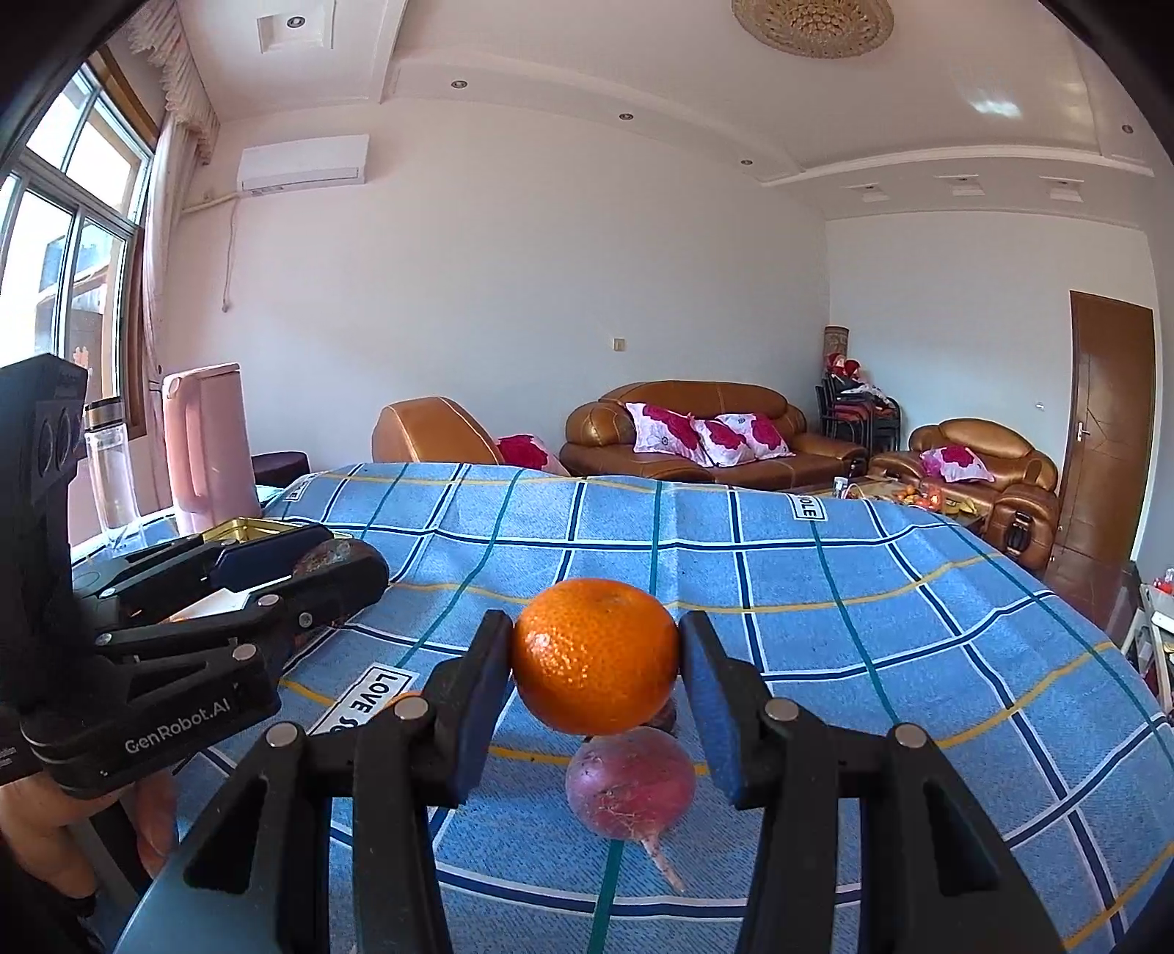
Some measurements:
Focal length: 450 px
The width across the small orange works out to 4.1 cm.
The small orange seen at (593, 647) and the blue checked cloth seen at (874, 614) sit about 29.2 cm from each other.
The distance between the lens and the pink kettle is 41.0 cm.
